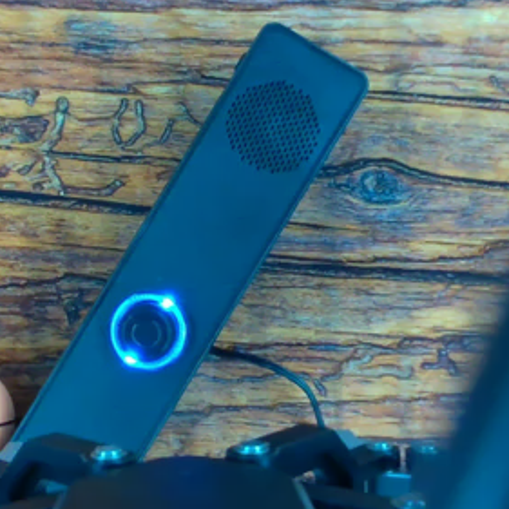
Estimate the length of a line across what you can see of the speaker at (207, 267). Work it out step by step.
True size ~ 5.7 cm
Edge pixels: (142, 227), (244, 290)
Size in the image = sqrt((244 - 142)**2 + (290 - 227)**2) = 120 px
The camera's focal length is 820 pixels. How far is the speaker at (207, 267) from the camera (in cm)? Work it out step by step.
Depth = focal length * true size / size in the image = 820 * 5.7 / 120 = 39.0 cm
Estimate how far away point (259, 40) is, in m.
0.389
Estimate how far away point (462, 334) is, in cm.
44.7
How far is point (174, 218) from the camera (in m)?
0.392
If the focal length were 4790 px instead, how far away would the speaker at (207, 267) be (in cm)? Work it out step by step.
Depth = focal length * true size / size in the image = 4790 * 5.7 / 120 = 227.5 cm
